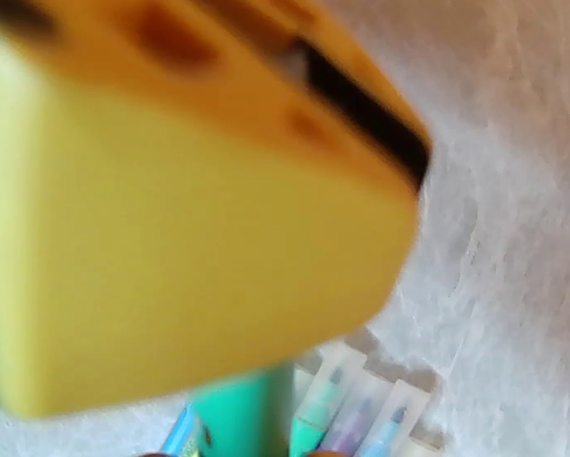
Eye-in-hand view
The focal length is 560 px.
Of the spot at pixel column 93, row 251 and the spot at pixel column 450, row 365, the one sitting further away is the spot at pixel column 450, row 365.
Of the spot at pixel column 534, row 46 and the spot at pixel column 8, row 285, the one sitting further away is the spot at pixel column 534, row 46.
Of the spot at pixel column 466, row 266 and the spot at pixel column 125, row 58, the one sitting further away is the spot at pixel column 466, row 266.
The spot at pixel column 415, row 426 has a depth from the camera of 8.3 inches.
